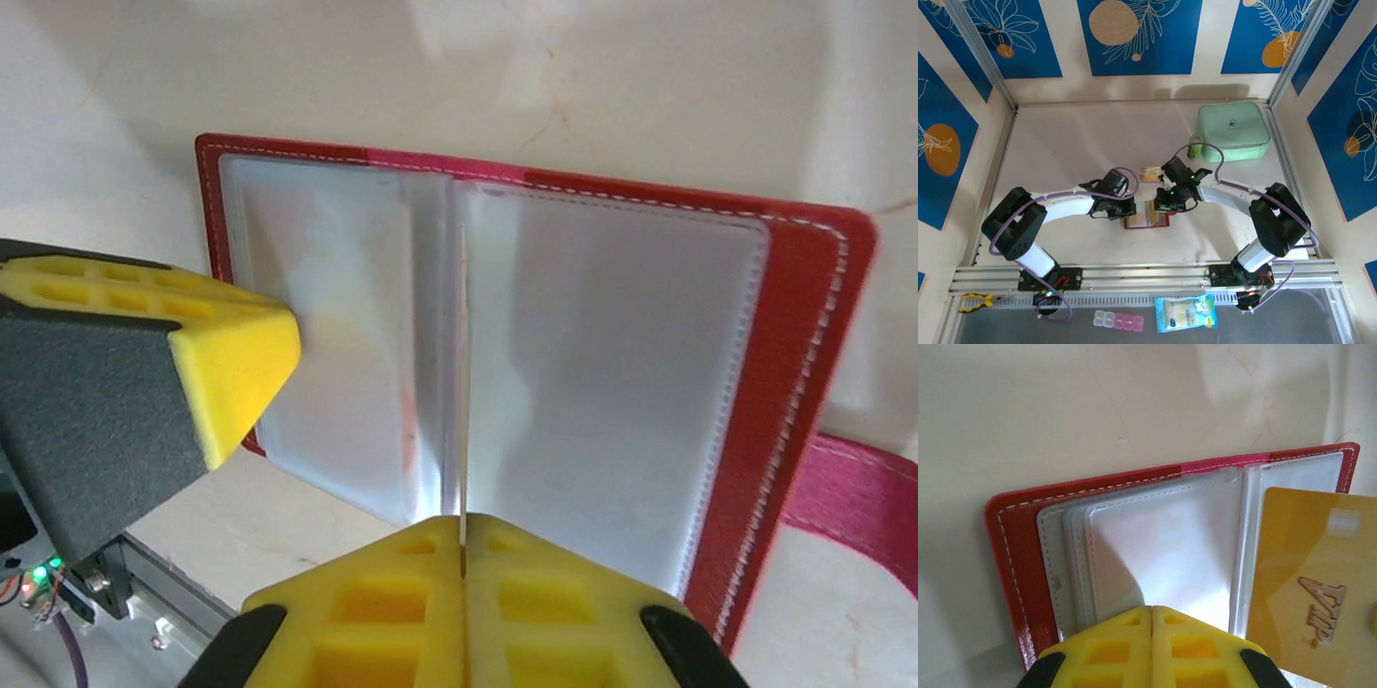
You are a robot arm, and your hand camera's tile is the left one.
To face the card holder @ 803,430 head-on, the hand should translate 60 millimetres to the right and 14 millimetres up.
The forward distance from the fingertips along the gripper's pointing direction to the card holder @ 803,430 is 14 millimetres.
